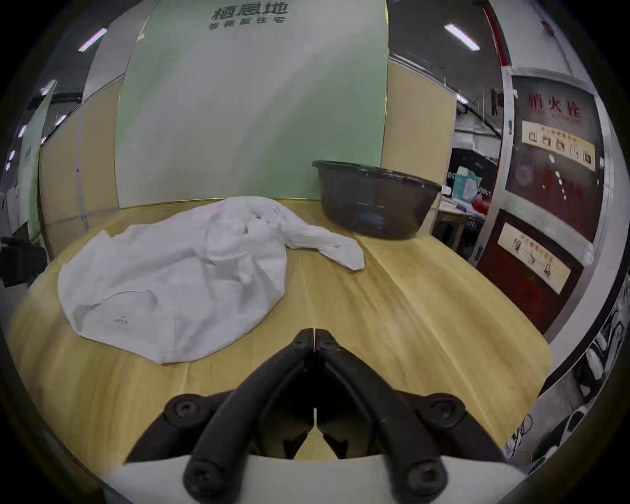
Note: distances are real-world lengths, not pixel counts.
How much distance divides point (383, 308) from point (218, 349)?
0.198 m

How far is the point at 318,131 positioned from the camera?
55.7 centimetres

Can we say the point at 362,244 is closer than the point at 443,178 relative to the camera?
Yes

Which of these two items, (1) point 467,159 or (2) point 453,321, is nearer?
(2) point 453,321

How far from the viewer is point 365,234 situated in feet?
1.402

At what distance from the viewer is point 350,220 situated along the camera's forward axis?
426 millimetres

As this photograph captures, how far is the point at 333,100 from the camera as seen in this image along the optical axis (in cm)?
50.8

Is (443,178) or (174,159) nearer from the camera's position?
(174,159)

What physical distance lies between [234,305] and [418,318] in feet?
0.755

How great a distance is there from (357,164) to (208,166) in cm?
53.8

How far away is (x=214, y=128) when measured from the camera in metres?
0.488

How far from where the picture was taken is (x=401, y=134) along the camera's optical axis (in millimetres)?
624

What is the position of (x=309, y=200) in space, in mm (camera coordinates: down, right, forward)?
(-188, -19, 663)

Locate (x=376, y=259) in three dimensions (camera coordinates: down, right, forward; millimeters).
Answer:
(13, 114, 337)

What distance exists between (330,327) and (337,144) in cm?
61.2

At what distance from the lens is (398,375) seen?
0.142m

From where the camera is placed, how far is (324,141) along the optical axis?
0.576m

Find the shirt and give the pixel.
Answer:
(178, 272)
